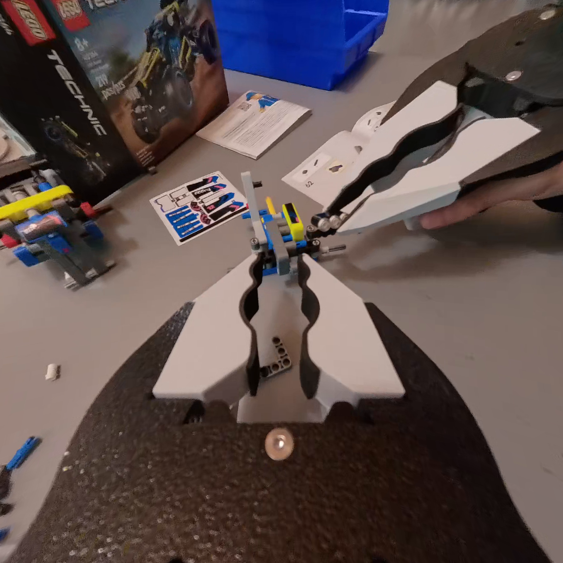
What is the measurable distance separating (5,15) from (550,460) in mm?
427

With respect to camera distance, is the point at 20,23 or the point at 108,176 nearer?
the point at 20,23

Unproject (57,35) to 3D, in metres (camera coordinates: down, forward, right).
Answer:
(-0.179, 0.172, -0.163)

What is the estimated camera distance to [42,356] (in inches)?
6.67

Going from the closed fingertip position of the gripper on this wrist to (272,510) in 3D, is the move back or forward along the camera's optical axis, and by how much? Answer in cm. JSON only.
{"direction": "back", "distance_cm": 11.1}

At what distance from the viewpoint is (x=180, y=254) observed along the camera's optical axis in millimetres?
216

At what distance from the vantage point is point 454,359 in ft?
0.540

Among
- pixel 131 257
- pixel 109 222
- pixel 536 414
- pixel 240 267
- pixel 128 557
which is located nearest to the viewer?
pixel 128 557

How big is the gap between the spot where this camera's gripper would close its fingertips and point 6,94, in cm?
22.4

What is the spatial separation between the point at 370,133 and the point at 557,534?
0.364 meters

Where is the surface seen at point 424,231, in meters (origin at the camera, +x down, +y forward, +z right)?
(-0.048, 0.226, 0.137)

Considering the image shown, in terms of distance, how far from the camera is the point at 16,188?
0.564ft

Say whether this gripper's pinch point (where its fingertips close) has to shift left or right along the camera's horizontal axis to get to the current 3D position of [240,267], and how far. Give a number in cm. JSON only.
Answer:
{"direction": "left", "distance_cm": 2.0}

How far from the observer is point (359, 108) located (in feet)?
1.154

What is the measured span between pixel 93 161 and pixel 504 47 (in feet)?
1.039

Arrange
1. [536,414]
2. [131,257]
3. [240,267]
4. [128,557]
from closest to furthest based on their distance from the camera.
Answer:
[128,557] → [240,267] → [536,414] → [131,257]

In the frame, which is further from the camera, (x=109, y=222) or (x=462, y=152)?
(x=109, y=222)

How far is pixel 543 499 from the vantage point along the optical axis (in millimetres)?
126

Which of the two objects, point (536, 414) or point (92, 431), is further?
point (536, 414)

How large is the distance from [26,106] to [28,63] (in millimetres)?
27

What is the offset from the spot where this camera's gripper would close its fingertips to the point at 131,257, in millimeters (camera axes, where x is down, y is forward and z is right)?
(-8, 62, -136)

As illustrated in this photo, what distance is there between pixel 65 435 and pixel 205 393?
0.152m

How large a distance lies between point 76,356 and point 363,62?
2.011 ft

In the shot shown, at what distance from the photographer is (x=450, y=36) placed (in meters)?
0.516

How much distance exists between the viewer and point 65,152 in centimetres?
20.5

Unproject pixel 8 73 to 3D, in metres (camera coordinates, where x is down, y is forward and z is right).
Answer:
(-0.142, 0.161, -0.186)

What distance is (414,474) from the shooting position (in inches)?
1.80
